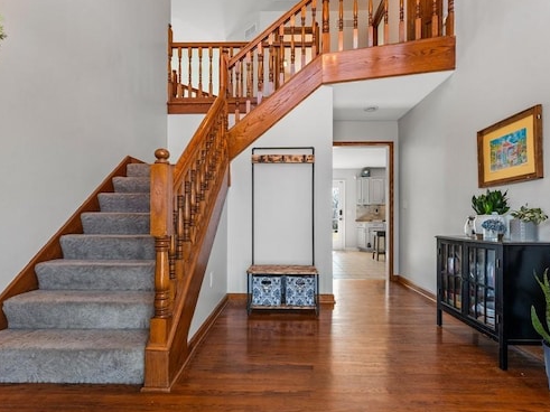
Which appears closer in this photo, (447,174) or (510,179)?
(510,179)

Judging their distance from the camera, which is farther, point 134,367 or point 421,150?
point 421,150

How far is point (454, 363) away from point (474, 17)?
2.87m

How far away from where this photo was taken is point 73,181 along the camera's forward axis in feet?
9.45

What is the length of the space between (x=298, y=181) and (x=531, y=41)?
7.43 feet

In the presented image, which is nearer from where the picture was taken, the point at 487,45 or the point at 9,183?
the point at 9,183

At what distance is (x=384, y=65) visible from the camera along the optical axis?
3377 mm

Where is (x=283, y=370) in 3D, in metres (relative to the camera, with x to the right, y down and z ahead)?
(0.06, 1.02, 2.08)

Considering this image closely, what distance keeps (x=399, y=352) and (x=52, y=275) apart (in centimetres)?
252

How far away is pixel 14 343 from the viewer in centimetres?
193

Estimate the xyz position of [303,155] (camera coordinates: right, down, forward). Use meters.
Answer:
(0.31, -0.56, 3.74)

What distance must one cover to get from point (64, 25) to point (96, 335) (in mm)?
2403

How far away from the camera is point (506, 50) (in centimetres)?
260

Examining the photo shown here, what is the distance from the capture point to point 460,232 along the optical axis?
3271mm

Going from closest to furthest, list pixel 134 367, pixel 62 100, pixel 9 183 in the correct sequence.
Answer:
pixel 134 367
pixel 9 183
pixel 62 100

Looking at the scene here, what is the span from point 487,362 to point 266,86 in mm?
3911

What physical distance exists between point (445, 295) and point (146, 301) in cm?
239

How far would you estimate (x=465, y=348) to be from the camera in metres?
2.42

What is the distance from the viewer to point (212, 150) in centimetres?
306

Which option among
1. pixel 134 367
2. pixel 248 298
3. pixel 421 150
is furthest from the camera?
pixel 421 150

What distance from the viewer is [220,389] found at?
186cm

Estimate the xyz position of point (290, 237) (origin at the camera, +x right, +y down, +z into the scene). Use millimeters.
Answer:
(178, 361, 3785)

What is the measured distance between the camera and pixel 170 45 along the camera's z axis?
4542mm
